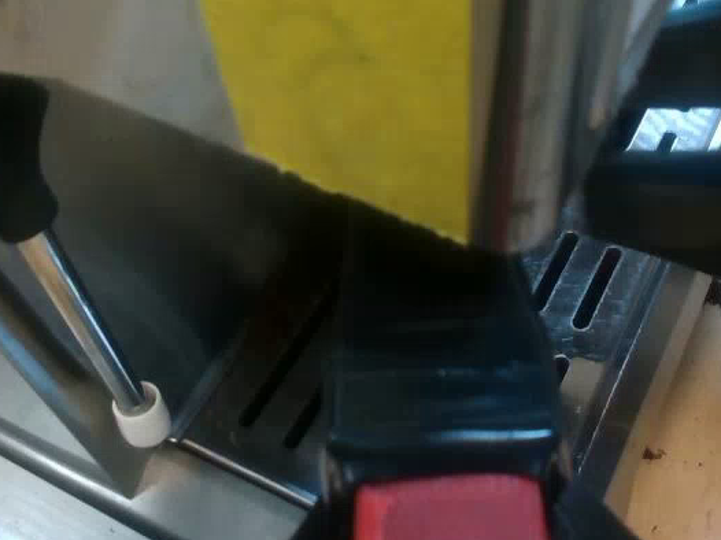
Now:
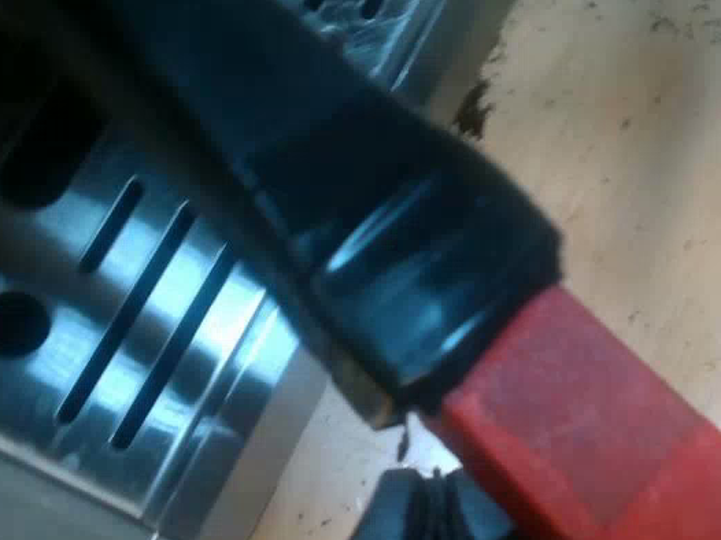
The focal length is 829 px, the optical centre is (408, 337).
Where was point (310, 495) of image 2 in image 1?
out of view
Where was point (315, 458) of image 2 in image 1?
out of view
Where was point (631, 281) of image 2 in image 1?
out of view
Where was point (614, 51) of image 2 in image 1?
out of view
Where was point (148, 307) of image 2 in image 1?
hidden
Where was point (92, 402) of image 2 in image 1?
hidden
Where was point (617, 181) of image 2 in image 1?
out of view
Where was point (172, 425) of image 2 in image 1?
hidden
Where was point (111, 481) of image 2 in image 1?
out of view
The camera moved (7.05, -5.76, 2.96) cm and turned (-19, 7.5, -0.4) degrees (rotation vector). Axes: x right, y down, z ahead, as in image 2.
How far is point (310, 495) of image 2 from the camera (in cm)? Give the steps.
In image 1: out of view, so can't triangulate
Estimated depth ~ 27.3 cm
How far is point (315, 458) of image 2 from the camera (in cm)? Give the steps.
In image 1: out of view, so can't triangulate
Estimated depth ~ 27.6 cm
